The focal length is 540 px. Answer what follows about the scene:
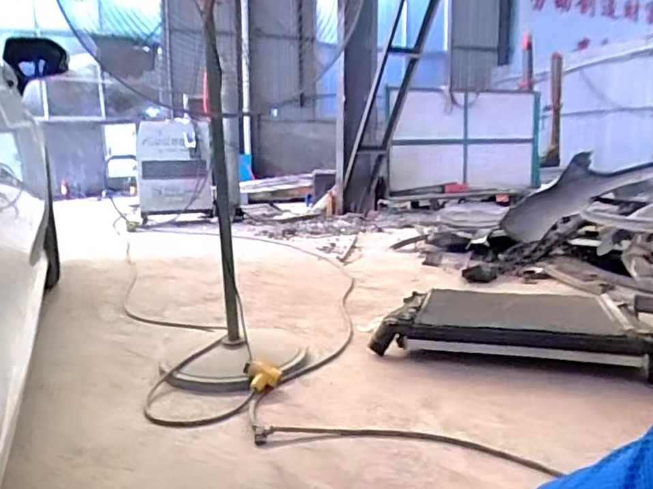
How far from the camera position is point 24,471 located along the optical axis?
113.1cm

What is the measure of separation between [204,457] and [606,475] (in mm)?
1074

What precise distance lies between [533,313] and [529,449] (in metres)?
0.747

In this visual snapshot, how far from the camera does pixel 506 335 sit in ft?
5.150

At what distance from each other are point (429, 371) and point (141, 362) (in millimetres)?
906

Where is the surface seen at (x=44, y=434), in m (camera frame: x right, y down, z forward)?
(-0.648, 0.438, 1.266)

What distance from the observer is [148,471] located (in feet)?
3.688

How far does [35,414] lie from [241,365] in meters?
0.511

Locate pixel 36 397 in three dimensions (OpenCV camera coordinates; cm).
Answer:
(-75.1, 39.8, 142.6)

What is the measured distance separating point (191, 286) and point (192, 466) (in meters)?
1.801

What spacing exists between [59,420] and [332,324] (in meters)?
1.058

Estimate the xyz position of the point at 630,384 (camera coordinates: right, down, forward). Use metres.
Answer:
(0.827, 0.383, 1.470)

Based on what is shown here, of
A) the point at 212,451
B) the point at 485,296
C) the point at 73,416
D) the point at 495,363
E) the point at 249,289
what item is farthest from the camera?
the point at 249,289

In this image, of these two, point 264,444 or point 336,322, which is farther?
point 336,322

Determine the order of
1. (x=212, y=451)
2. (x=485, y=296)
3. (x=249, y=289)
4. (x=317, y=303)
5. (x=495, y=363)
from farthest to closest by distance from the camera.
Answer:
(x=249, y=289)
(x=317, y=303)
(x=485, y=296)
(x=495, y=363)
(x=212, y=451)

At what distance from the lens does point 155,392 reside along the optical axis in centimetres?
151.7

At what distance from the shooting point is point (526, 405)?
1376 millimetres

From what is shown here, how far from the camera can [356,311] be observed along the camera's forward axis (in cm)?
231.6

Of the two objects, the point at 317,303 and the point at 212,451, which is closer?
the point at 212,451

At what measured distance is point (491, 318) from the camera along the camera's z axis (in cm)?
182.0

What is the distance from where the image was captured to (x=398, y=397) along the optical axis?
1434 mm

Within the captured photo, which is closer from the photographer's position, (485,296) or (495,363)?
(495,363)

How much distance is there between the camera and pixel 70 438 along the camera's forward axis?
127.7cm
